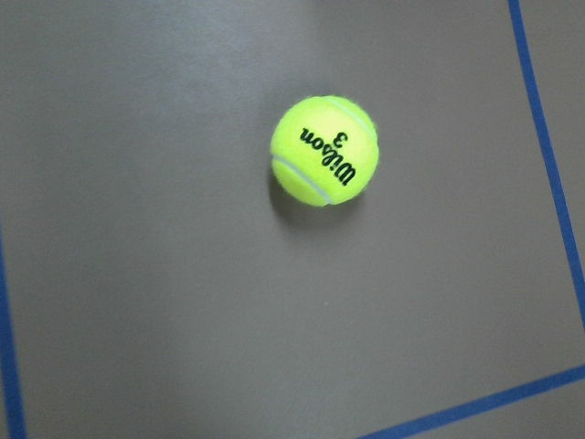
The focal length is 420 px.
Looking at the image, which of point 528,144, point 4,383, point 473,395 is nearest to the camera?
point 4,383

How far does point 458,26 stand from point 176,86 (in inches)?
8.33

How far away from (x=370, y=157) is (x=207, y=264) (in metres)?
0.124

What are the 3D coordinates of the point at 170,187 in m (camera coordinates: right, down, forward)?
(-0.080, -0.020, 0.275)

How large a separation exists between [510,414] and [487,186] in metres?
0.163

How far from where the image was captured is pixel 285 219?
0.285m

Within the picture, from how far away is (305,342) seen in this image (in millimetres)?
280

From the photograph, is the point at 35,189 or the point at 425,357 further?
the point at 425,357

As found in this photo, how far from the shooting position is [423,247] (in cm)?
29.8

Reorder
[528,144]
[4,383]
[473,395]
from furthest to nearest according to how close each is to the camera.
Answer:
[528,144] > [473,395] > [4,383]

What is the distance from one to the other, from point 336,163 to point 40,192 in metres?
0.185

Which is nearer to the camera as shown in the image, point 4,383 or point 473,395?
point 4,383

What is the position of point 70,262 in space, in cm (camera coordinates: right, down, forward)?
(-13.8, 2.8, 26.3)

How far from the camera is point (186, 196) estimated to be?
0.906ft

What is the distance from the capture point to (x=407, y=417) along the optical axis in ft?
0.939

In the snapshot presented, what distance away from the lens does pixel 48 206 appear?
0.863 ft

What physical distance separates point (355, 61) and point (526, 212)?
16.8cm

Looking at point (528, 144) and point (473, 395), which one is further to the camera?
point (528, 144)

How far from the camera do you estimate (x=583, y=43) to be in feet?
1.083

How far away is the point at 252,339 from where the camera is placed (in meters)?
0.275

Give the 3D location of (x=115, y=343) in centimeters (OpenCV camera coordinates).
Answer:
(-11.0, 7.8, 26.3)

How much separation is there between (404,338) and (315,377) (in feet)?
0.218

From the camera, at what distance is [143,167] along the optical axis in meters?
0.274
